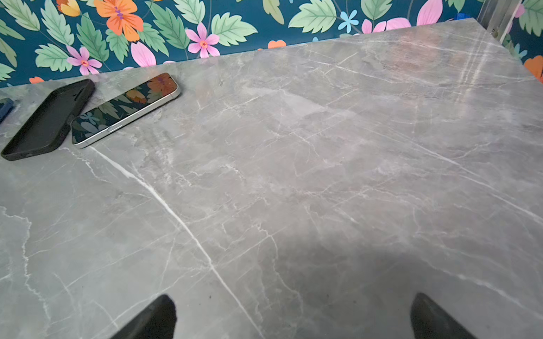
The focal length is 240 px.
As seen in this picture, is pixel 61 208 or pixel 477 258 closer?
pixel 477 258

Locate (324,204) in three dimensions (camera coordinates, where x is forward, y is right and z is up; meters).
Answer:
(0.193, 0.045, -0.027)

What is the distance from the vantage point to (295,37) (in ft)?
1.24

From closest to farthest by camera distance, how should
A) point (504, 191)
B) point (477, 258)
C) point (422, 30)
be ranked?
point (477, 258)
point (504, 191)
point (422, 30)

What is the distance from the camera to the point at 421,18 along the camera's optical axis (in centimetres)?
33.6

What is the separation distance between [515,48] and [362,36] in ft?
0.71

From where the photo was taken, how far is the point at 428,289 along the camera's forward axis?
0.14 metres

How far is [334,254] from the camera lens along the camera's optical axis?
0.550 feet

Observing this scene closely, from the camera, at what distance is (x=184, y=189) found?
0.781 feet

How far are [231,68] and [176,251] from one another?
0.27 metres

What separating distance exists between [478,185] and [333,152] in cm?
11.7

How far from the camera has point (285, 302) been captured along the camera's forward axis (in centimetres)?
15.6

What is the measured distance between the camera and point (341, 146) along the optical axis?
22.6cm

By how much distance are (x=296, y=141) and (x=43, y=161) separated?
0.32 meters

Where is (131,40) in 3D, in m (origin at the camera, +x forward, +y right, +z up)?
(0.428, -0.239, 0.207)

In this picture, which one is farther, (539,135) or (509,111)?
(509,111)

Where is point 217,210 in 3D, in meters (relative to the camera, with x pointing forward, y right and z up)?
(0.214, -0.046, -0.034)

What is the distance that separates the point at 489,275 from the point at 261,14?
1.285 feet

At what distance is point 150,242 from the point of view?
0.21 m

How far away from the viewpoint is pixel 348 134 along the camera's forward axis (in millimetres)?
233

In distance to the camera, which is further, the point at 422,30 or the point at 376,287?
the point at 422,30

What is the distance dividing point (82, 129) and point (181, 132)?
5.70 inches

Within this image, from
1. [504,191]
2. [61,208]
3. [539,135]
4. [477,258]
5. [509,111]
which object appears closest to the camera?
[477,258]
